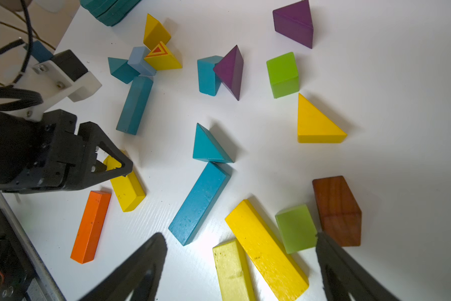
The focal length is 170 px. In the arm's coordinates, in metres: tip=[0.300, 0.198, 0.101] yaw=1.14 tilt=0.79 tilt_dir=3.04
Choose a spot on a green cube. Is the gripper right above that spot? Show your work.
Green cube: pixel (297, 228)
Where the gripper would land: (263, 224)
Error right in the picture ≈ 0.032 m
Error up in the picture ≈ -0.001 m
Picture right, in the arm's axes = (cos(yaw), sin(yaw)) = (cos(1.14), sin(1.14)) = (0.418, 0.909)
Picture up, in the arm's axes = (-sin(yaw), cos(yaw)) = (-0.909, 0.418)
Move = error right · picture right + error up · picture up = 0.032 · (0.418, 0.909) + (-0.001) · (-0.909, 0.418) = (0.014, 0.029) m
New position = tip + move = (0.300, 0.198) + (0.014, 0.029) = (0.314, 0.227) m
Distance to move = √(0.014² + 0.029²) = 0.032 m
Lined up (within 0.02 m)? 0.032 ≥ 0.02, so no
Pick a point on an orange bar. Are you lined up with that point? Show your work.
Orange bar: pixel (91, 226)
Where the gripper would land: (263, 224)
Error right in the picture ≈ -0.250 m
Error up in the picture ≈ -0.016 m
Picture right, in the arm's axes = (cos(yaw), sin(yaw)) = (cos(1.14), sin(1.14)) = (0.418, 0.909)
Picture up, in the arm's axes = (-sin(yaw), cos(yaw)) = (-0.909, 0.418)
Move = error right · picture right + error up · picture up = -0.250 · (0.418, 0.909) + (-0.016) · (-0.909, 0.418) = (-0.090, -0.234) m
New position = tip + move = (0.300, 0.198) + (-0.090, -0.234) = (0.210, -0.036) m
Distance to move = √((-0.090)² + (-0.234)²) = 0.251 m
Lined up (within 0.02 m)? 0.251 ≥ 0.02, so no
